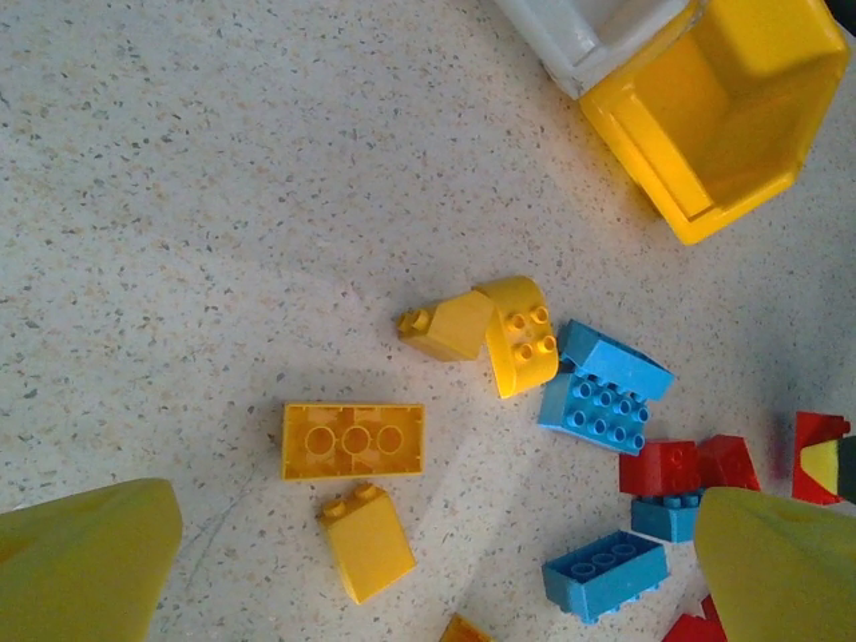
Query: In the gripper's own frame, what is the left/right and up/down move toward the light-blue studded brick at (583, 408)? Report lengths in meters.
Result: 0.083 to the right / 0.103 down
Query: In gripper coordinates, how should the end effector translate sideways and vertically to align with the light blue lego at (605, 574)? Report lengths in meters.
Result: 0.089 to the right / 0.168 down
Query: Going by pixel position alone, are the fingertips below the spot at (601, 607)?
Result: no
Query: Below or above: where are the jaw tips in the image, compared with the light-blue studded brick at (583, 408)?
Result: below
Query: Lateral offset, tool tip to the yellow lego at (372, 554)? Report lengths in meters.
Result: 0.027 to the left
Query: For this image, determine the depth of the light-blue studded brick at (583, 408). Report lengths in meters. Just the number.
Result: 0.290
